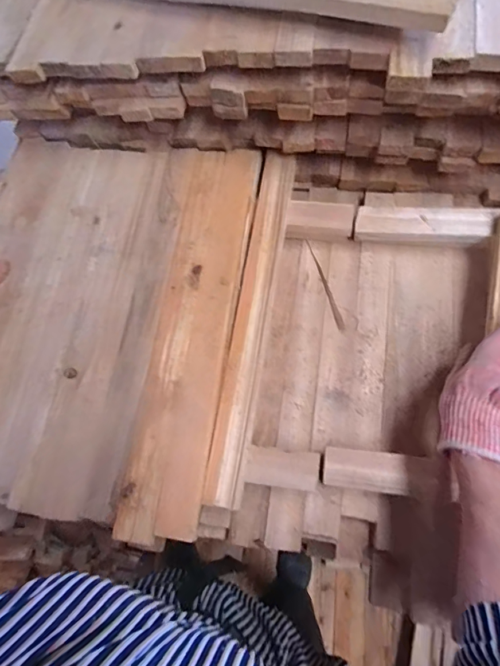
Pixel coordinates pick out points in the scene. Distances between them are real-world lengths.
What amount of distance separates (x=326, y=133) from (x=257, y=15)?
16.0 centimetres

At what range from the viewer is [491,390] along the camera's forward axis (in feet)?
1.267

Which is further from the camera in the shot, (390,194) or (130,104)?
(390,194)

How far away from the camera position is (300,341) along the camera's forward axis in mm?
554

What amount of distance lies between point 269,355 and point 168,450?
0.606 feet

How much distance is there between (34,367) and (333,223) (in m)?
0.433

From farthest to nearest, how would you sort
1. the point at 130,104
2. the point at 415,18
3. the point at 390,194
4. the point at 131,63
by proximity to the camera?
the point at 390,194 → the point at 130,104 → the point at 131,63 → the point at 415,18

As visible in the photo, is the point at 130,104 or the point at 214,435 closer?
the point at 214,435

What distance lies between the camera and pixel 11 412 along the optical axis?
0.488 m

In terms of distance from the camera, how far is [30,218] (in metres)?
0.589

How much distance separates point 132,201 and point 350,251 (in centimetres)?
31.6

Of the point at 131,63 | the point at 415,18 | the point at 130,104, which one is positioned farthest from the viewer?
the point at 130,104

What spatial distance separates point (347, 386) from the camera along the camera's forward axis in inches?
20.64

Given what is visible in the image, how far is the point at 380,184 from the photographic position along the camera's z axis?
0.623 metres

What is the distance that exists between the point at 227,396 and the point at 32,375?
0.240m

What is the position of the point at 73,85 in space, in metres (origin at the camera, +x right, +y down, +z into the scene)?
(-0.231, -0.325, 0.539)

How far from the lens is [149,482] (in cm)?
43.6

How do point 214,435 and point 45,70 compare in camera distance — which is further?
point 45,70

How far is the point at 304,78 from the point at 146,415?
17.21 inches

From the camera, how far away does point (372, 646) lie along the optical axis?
3.759 feet

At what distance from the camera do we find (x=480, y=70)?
0.440 meters

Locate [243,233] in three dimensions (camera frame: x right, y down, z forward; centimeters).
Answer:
(-0.9, -13.2, 54.3)

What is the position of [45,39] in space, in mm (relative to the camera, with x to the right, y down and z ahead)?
(-264, -378, 530)
